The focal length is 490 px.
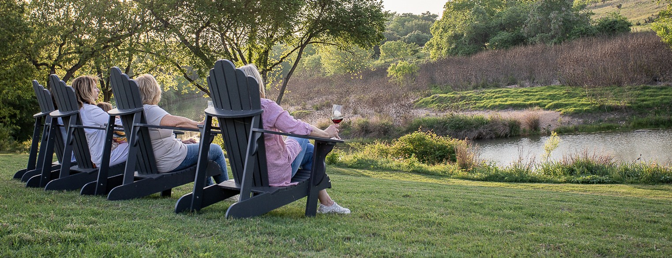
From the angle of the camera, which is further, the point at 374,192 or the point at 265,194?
the point at 374,192

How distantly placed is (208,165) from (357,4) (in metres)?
16.0

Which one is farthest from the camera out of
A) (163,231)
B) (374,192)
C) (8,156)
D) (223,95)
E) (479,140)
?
(479,140)

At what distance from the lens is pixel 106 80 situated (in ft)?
69.3

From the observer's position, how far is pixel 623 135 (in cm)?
1992

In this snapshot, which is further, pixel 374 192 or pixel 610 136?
pixel 610 136

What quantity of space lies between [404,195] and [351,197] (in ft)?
3.17

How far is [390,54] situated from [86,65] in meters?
44.0

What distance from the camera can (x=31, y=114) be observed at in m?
23.1

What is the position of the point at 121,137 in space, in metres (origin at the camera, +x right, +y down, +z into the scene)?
(-2.45, 0.10, 5.57)

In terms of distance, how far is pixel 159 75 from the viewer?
73.6 ft

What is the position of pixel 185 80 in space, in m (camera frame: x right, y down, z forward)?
(-6.96, -2.23, 22.62)

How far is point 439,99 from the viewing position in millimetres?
31828

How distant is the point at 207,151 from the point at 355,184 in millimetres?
4117

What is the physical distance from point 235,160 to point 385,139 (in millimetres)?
21101

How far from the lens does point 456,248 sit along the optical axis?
327 cm

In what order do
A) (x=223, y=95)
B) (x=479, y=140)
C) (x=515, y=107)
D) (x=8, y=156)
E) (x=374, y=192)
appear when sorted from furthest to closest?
(x=515, y=107) > (x=479, y=140) > (x=8, y=156) > (x=374, y=192) > (x=223, y=95)

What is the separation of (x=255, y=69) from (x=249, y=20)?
47.8 feet

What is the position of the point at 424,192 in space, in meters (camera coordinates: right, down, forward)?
(1.25, 0.90, 6.93)

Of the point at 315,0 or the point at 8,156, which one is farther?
the point at 315,0

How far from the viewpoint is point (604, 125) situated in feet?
74.3

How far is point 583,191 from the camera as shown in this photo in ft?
29.9

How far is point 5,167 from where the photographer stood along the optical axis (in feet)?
29.3
